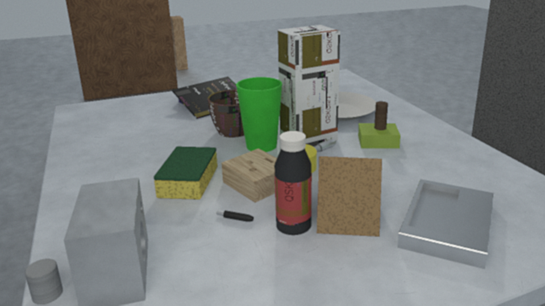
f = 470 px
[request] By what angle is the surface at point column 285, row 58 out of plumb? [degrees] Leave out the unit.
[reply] 0
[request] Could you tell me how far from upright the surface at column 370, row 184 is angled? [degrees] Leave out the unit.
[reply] 21
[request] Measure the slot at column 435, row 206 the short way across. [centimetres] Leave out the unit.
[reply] 5
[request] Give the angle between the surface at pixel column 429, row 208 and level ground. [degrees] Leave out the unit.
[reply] 0
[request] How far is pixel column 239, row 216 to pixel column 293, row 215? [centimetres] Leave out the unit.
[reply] 8
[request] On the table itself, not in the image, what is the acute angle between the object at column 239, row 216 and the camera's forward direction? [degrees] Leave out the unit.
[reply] 68
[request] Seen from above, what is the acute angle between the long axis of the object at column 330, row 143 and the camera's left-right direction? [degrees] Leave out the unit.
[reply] 39
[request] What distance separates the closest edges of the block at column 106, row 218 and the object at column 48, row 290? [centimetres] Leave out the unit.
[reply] 2
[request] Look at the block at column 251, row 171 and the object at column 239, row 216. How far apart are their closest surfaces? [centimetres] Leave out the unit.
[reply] 4
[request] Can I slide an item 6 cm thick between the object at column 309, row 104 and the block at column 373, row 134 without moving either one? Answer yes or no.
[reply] No
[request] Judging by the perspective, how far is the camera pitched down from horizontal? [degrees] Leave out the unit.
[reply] 26
